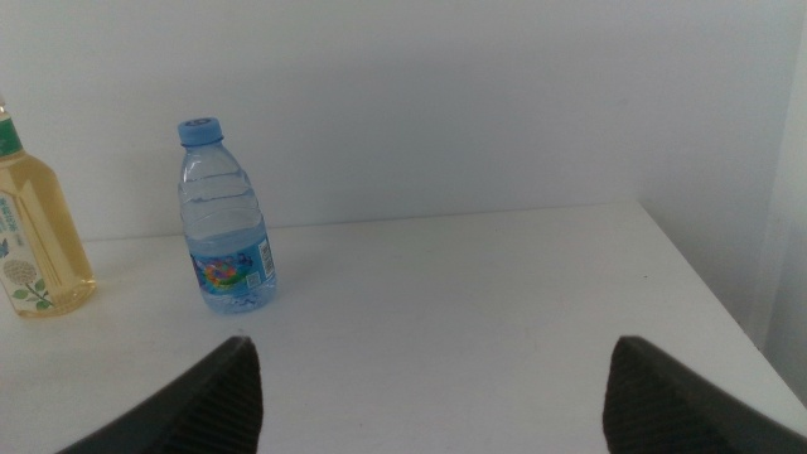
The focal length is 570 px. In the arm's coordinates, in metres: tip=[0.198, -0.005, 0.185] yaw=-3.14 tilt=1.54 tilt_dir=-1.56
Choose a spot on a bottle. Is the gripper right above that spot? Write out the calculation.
Bottle: at (222, 218)
Where the gripper would land: below the picture
Gap right in the picture ≈ -0.166 m
Gap up in the picture ≈ 0.343 m
Picture right, in the arm's axes = (cos(yaw), sin(yaw)) = (cos(-3.14), sin(-3.14)) = (-1.000, -0.002)
Picture up, in the arm's axes = (-sin(yaw), cos(yaw)) = (0.002, -1.000)
Move = gap right · picture right + gap up · picture up = -0.166 · (-1.000, -0.002) + 0.343 · (0.002, -1.000) = (0.167, -0.343) m
New position = tip + move = (0.198, -0.005) + (0.167, -0.343) = (0.365, -0.348) m
Distance to move = √(0.167² + (-0.343)²) = 0.381 m
Lined up (within 0.02 m)? 0.381 ≥ 0.02, so no
